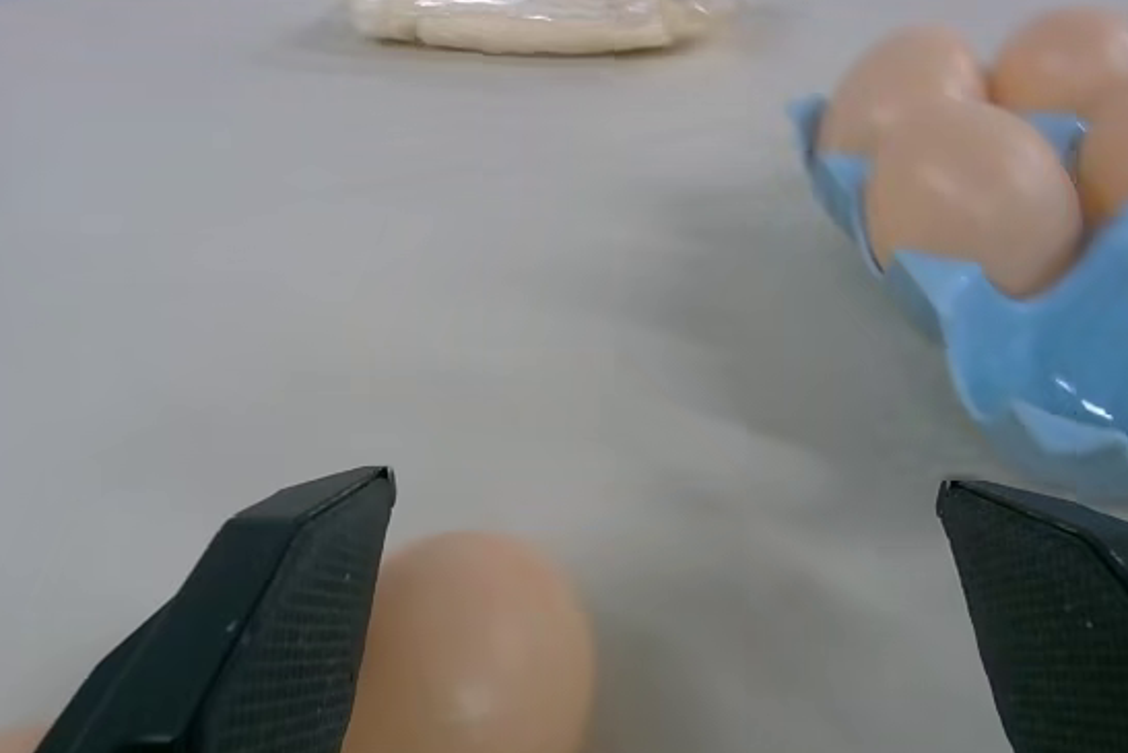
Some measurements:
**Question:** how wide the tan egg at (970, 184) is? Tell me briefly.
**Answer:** Best guess: 4.1 cm.

